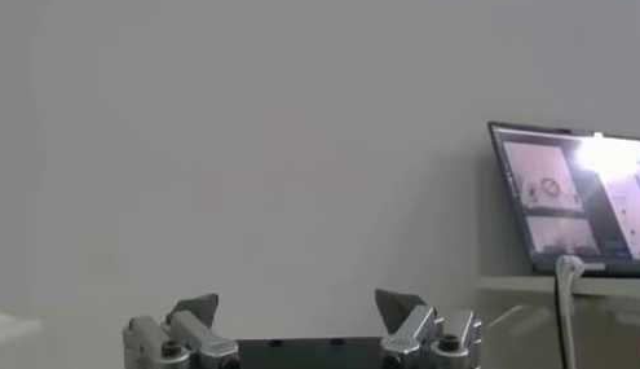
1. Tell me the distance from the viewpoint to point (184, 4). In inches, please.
25.4 in
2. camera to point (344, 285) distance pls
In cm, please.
63.7 cm
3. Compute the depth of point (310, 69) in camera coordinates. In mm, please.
688 mm
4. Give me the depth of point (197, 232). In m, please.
0.591 m
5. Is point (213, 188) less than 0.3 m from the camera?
no
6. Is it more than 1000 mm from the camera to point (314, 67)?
no
